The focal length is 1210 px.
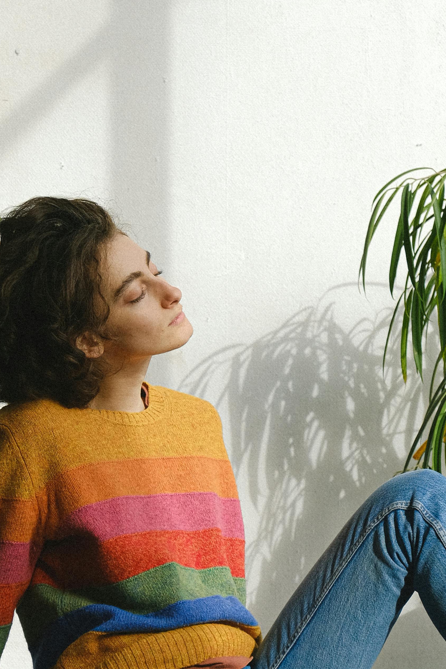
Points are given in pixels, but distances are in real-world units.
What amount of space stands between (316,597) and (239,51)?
5.26 ft

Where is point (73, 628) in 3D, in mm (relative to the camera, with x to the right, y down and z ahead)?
(-173, 340, 1377)

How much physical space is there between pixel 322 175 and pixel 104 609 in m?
1.55

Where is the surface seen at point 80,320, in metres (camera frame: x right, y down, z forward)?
(-0.17, -0.01, 1.46)

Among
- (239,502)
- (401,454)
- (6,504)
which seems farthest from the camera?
(401,454)

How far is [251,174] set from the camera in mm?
2708

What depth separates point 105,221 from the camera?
1.54 m

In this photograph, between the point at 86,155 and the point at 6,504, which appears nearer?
the point at 6,504

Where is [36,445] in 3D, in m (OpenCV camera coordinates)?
(-0.22, 0.13, 1.42)

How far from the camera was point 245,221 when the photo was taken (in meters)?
2.70

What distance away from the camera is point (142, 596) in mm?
1365

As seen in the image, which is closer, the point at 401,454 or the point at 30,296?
the point at 30,296

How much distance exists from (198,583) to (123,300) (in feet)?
1.16

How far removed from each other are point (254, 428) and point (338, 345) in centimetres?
26

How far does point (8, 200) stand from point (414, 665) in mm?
1355

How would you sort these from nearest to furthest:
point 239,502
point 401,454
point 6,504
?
point 6,504 → point 239,502 → point 401,454

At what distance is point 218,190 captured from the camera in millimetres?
2697

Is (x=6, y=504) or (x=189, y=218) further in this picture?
(x=189, y=218)

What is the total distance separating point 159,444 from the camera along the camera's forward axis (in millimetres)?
1497

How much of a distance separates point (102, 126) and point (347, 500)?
98 centimetres

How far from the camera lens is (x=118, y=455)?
1.44 meters

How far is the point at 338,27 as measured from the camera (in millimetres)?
2763

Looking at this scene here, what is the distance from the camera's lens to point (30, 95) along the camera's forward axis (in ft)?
8.83
